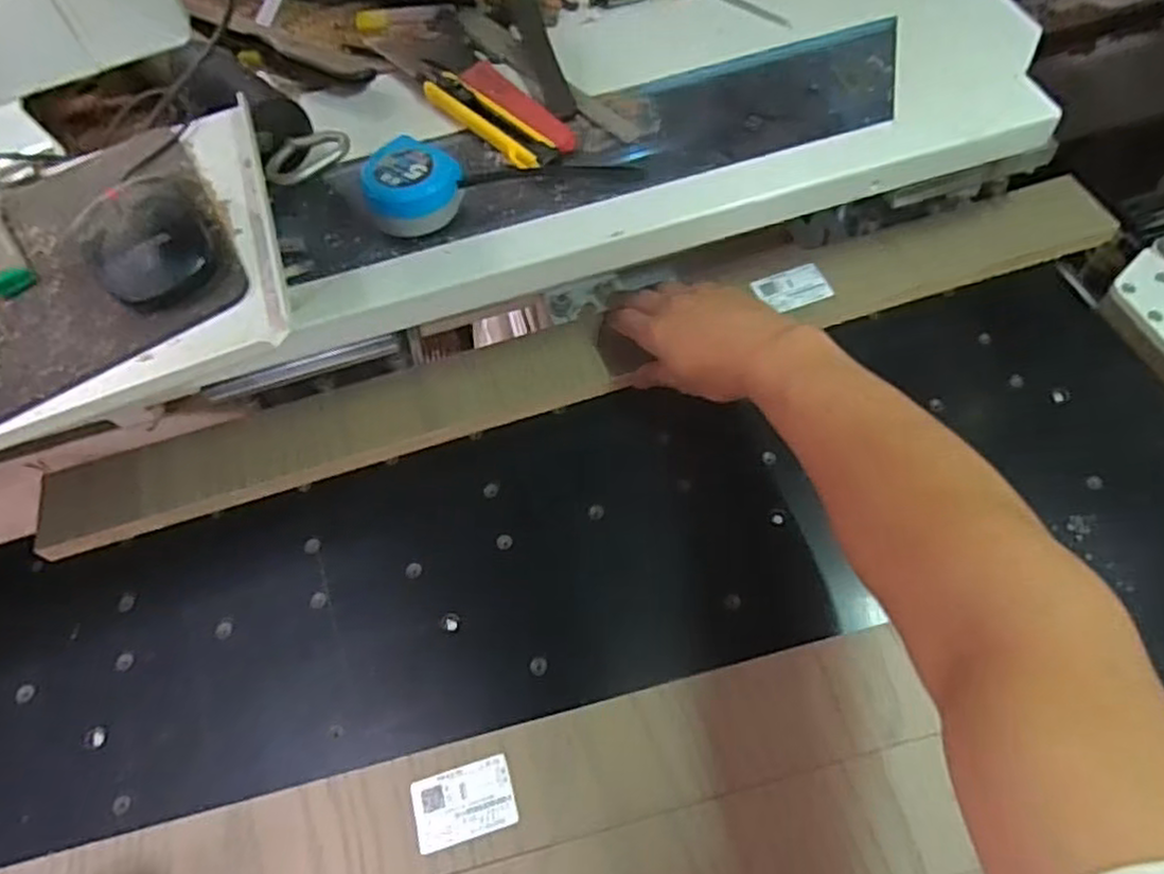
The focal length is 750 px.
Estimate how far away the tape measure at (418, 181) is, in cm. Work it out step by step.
Edges: (360, 186), (462, 186)
Real size parallel to the image plane: about 7.3 cm
Size in the image = 462 - 360 = 102 px
Distance = focal length * real size / size in the image = 750 * 7.3 / 102 = 53.7 cm
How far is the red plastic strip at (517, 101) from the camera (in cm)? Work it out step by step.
Edges: (468, 67), (574, 150)
Real size parallel to the image plane: about 10.5 cm
Size in the image = sqrt((574 - 468)^2 + (150 - 67)^2) = 135 px
Distance = focal length * real size / size in the image = 750 * 10.5 / 135 = 58.3 cm
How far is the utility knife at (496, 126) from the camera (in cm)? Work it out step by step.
Edges: (428, 79), (542, 166)
Real size parallel to the image plane: about 11.1 cm
Size in the image = sqrt((542 - 428)^2 + (166 - 79)^2) = 143 px
Distance = focal length * real size / size in the image = 750 * 11.1 / 143 = 58.2 cm
